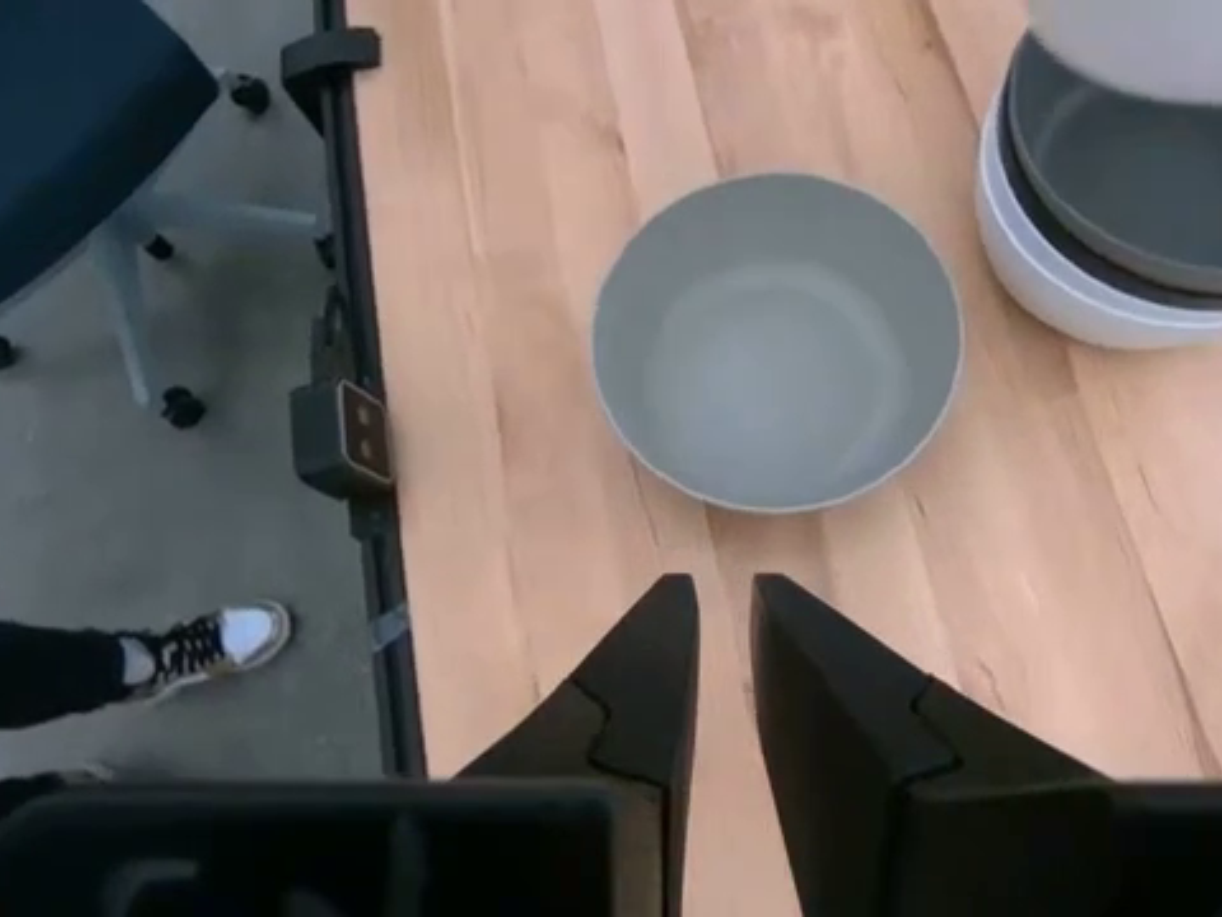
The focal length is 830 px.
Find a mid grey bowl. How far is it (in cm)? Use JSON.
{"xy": [777, 319], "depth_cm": 41.2}
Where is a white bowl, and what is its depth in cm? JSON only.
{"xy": [1116, 319], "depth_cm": 32.9}
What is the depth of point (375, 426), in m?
0.402
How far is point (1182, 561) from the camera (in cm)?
35.5
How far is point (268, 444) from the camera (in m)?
1.366
